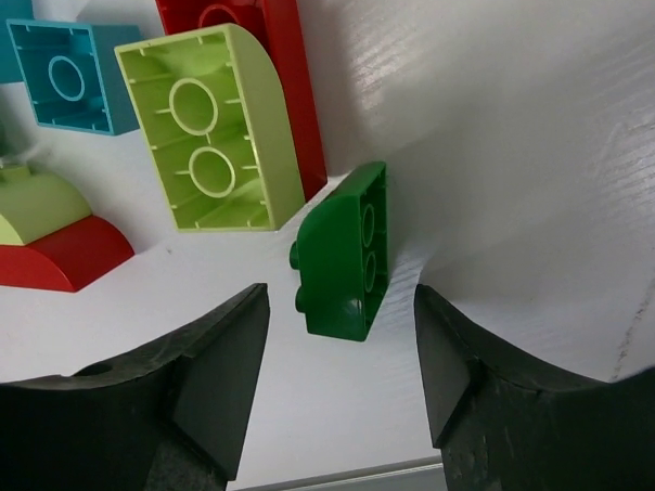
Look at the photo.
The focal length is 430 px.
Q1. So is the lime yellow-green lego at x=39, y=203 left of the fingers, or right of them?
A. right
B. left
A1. B

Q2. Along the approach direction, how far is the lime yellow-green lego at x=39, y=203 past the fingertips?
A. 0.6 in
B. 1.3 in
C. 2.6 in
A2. B

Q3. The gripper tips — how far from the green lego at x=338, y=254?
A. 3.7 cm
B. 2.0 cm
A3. A

